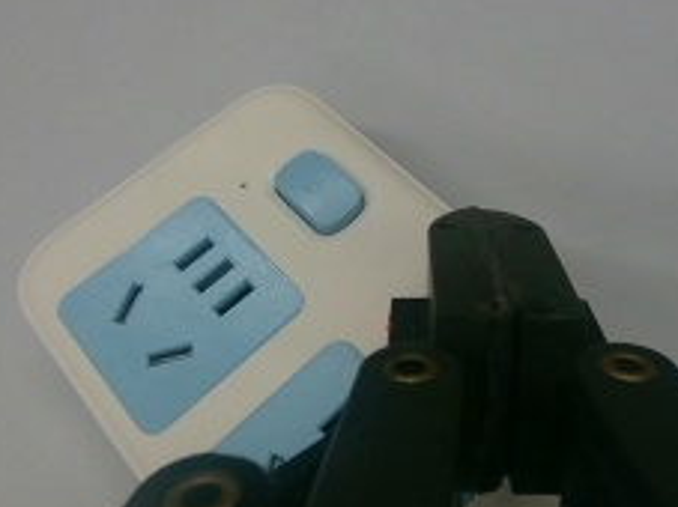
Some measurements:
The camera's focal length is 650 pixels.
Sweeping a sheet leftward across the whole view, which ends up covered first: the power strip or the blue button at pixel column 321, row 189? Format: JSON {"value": "the blue button"}
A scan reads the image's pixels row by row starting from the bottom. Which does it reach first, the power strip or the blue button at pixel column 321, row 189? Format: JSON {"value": "the power strip"}
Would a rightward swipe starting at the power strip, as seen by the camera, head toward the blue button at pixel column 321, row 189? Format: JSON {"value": "yes"}
